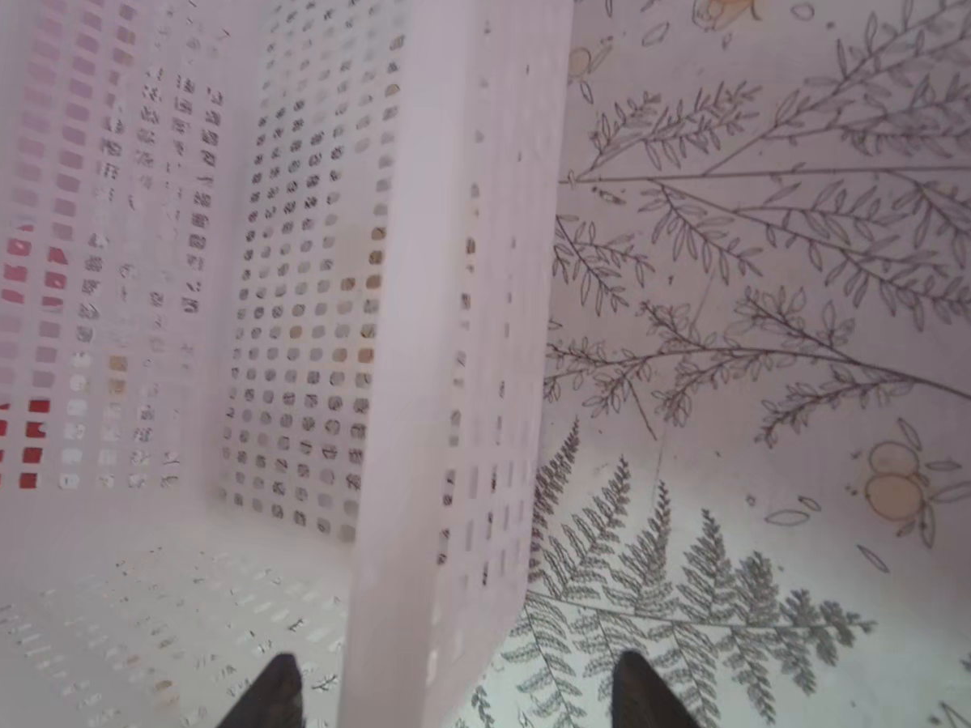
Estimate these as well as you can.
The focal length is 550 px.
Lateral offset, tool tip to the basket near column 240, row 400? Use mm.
105 left
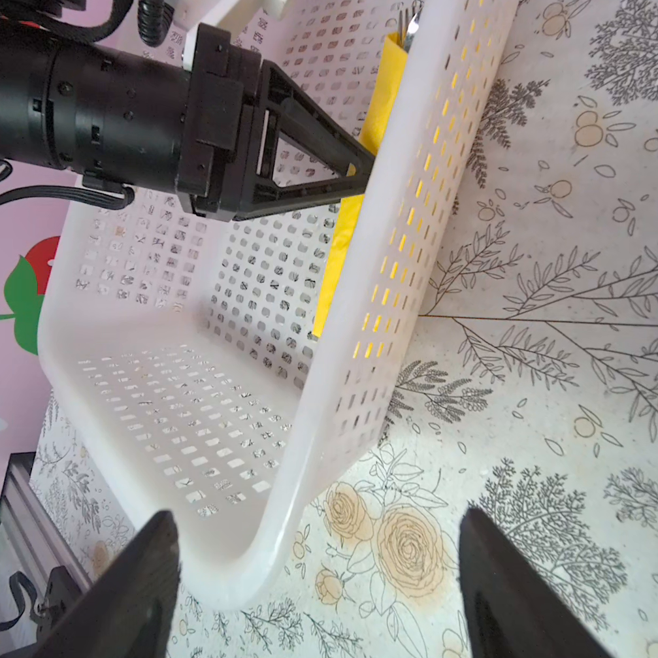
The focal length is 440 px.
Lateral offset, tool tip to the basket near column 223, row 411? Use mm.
54 left
